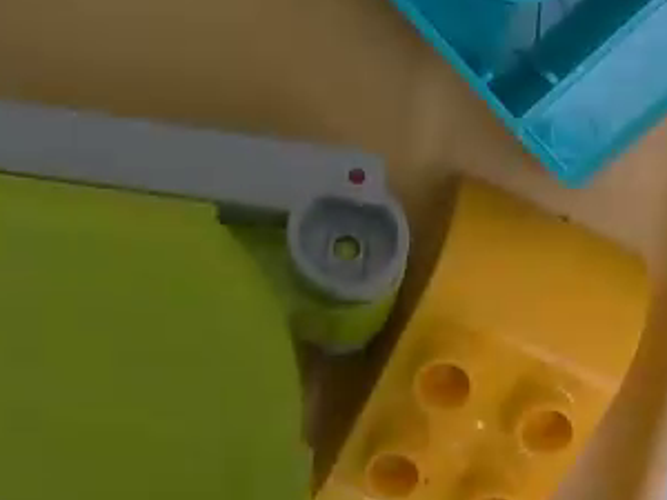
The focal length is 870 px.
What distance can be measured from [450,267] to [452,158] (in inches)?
0.86

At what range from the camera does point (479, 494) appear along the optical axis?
0.396 ft

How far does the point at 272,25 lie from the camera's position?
12.8 cm

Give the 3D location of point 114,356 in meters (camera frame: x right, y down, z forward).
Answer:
(-0.019, 0.009, 0.076)

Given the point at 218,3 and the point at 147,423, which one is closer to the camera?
the point at 147,423

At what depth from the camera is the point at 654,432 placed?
0.139 metres

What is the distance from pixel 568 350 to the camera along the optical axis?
118 mm

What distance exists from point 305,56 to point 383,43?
11mm

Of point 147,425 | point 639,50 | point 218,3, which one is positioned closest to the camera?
point 147,425

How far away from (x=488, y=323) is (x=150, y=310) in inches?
2.11

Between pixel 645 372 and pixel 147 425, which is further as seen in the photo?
pixel 645 372

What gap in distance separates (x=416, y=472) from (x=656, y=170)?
0.185ft

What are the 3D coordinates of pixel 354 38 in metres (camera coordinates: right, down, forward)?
(0.003, -0.030, 0.127)

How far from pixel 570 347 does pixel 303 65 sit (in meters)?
0.056

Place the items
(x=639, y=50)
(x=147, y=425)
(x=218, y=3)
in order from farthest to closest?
(x=218, y=3) > (x=639, y=50) > (x=147, y=425)

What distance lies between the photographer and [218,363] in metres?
0.077

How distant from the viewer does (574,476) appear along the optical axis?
0.474 ft

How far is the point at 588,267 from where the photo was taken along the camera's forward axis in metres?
0.121

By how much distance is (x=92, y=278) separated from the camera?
0.261 ft

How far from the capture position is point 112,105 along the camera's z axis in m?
0.133

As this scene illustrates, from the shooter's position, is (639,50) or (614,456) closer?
(639,50)

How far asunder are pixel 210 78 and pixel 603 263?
2.48 inches

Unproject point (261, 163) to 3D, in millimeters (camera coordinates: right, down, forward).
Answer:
(-7, -9, 91)
